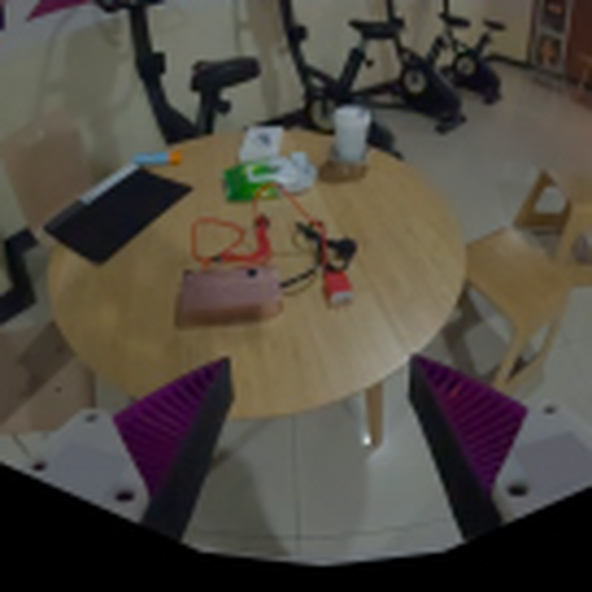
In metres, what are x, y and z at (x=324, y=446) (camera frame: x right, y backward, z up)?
(0.088, -1.244, -0.525)

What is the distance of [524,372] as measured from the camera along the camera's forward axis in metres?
1.241

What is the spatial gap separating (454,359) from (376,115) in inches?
107.35

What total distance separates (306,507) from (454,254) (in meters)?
0.912

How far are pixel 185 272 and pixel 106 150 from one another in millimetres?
1897

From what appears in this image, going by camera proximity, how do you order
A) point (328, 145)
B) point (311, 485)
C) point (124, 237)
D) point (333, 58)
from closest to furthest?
point (124, 237) < point (328, 145) < point (311, 485) < point (333, 58)

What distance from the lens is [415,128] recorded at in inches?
121.42

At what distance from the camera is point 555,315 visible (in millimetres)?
1173

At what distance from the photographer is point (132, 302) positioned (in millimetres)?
625

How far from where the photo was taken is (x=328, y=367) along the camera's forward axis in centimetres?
54.2

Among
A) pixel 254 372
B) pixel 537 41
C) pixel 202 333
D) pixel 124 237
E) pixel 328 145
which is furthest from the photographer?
pixel 537 41

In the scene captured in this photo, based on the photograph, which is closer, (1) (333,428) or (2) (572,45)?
(1) (333,428)

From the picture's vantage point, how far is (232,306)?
1.917 ft

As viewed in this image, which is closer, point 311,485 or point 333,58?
point 311,485

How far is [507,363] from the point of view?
1.073m

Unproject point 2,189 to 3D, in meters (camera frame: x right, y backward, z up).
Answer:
(-1.714, -1.627, 0.493)

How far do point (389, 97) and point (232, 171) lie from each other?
3.414m

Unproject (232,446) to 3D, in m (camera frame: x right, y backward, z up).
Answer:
(-0.221, -1.243, -0.530)

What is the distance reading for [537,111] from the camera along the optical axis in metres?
3.647

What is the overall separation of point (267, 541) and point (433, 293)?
947 millimetres

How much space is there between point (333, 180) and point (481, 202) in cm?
180.8

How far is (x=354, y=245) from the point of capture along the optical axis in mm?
678

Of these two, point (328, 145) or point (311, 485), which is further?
point (311, 485)
